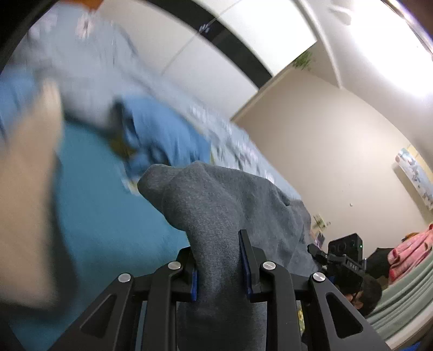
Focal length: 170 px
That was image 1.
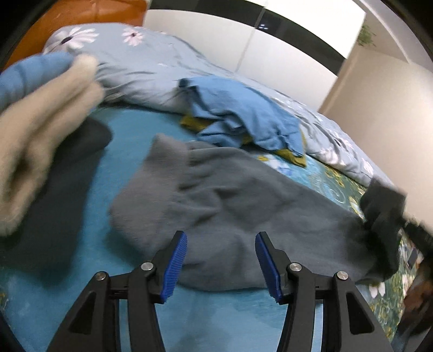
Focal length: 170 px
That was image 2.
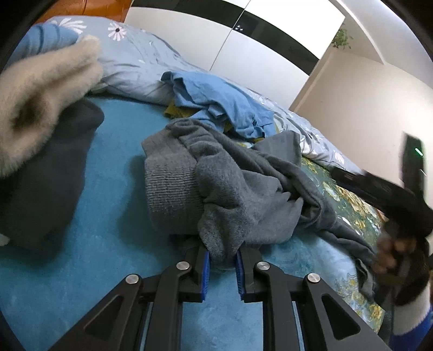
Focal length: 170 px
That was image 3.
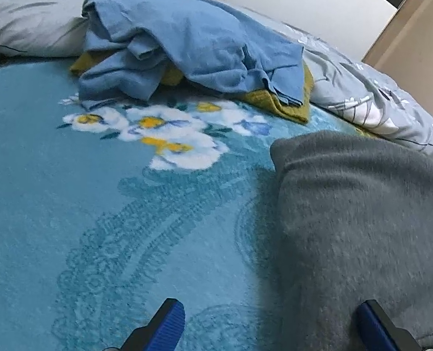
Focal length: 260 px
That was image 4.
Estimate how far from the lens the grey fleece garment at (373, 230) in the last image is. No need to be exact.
12 cm

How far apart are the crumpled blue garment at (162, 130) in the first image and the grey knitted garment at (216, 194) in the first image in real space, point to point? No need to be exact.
31 cm

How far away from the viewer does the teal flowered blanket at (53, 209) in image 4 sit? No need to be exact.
15 cm

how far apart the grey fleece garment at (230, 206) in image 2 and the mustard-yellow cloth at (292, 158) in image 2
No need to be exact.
28 cm

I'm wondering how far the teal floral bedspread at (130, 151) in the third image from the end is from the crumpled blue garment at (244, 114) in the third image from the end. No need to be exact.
22 cm

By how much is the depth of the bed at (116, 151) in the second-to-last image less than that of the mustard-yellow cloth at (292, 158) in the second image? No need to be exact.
17 cm

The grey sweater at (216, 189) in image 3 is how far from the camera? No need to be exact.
10 cm

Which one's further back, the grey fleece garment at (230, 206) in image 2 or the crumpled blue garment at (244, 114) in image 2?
the crumpled blue garment

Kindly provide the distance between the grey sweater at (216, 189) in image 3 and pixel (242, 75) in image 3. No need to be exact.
175 cm

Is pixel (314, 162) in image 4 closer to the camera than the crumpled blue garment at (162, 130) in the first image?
yep

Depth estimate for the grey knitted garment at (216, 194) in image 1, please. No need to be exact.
13 cm

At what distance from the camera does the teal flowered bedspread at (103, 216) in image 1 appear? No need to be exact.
22 cm

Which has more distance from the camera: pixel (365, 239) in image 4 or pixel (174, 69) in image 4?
pixel (174, 69) in image 4

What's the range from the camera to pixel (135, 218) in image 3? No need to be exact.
16 cm

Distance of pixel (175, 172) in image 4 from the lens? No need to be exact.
21 cm

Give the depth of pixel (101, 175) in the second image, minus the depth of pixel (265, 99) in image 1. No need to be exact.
-276 cm

